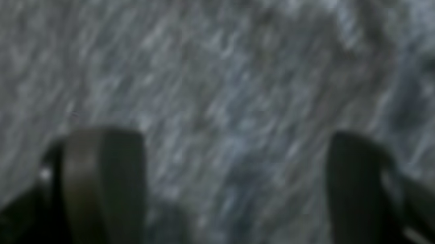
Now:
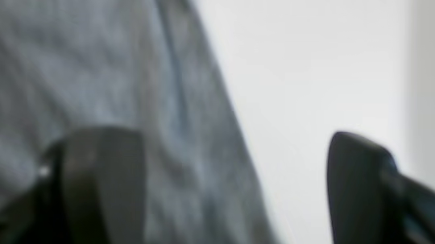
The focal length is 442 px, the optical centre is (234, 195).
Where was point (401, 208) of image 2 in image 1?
on the gripper
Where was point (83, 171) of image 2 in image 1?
on the gripper
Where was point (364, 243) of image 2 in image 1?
on the gripper
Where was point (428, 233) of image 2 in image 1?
on the gripper
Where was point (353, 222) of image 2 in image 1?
on the gripper
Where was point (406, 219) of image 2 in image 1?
on the gripper
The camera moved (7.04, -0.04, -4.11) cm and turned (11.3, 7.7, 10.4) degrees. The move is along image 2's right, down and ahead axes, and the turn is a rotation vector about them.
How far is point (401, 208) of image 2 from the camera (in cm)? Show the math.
In image 1: it moves with the camera, so can't triangulate
Estimated depth ≈ 8.2 cm
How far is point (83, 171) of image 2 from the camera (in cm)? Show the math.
In image 1: it moves with the camera, so can't triangulate
Estimated depth ≈ 7.8 cm
